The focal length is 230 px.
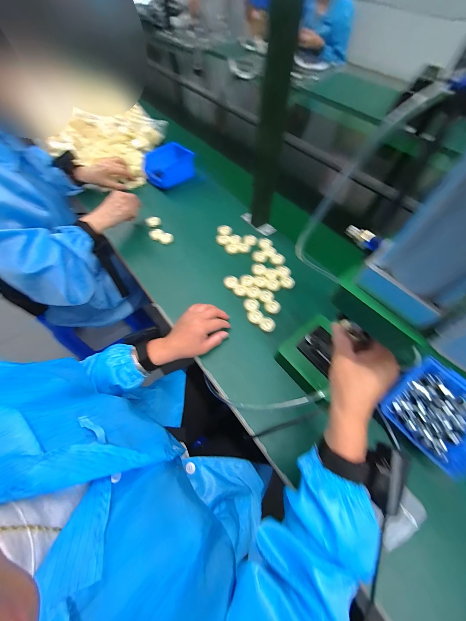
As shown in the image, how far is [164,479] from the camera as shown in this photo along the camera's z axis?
0.933 ft

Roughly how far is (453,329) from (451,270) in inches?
1.99

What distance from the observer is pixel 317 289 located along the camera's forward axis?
1.925 feet

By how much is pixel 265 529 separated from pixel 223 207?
0.725 m

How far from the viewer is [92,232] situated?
561 mm

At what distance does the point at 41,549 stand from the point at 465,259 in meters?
0.353

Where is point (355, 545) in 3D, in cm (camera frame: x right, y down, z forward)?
(12.5, 24.0, 23.3)

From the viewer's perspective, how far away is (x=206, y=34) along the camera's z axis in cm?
162.8

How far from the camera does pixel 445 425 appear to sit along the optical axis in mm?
373

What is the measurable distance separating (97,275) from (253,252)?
53.7 cm

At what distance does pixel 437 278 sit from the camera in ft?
0.584

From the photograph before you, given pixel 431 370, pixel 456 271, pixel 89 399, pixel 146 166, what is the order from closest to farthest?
pixel 456 271, pixel 89 399, pixel 431 370, pixel 146 166

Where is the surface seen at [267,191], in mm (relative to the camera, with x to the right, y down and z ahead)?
(94, -325, 623)

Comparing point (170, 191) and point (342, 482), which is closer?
point (342, 482)

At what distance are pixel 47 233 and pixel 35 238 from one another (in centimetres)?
2.9

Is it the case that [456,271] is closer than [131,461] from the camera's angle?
Yes

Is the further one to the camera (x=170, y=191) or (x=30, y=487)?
(x=170, y=191)

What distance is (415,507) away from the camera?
327 millimetres

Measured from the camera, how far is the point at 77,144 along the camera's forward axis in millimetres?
770

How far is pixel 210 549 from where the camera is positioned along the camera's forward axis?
0.849ft

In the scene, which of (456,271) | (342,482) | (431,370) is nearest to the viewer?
(456,271)

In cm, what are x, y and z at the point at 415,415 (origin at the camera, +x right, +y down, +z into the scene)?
(31.8, 18.3, 39.6)

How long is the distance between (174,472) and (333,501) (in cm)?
19.8
